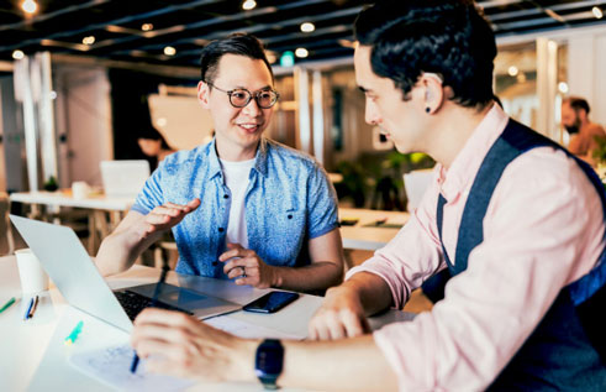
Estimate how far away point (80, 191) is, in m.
5.527
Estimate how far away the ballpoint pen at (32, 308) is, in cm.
150.8
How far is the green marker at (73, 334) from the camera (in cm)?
124.3
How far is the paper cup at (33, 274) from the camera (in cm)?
168.6
